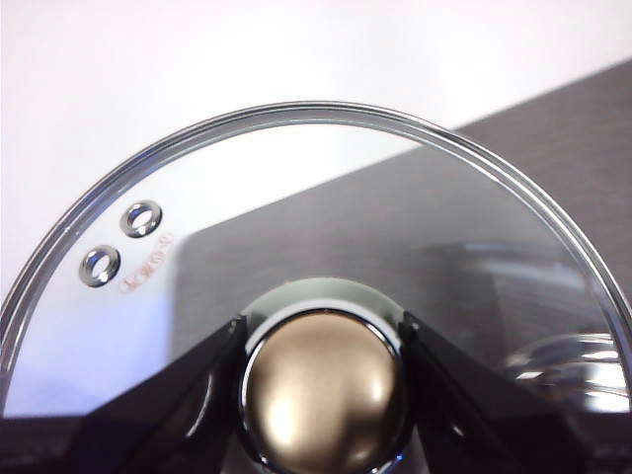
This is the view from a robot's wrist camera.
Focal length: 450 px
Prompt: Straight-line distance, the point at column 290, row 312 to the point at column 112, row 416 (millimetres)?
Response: 45 mm.

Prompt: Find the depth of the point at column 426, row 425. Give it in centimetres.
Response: 10.8 cm.

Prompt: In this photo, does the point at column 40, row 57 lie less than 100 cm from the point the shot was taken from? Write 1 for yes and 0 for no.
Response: 1

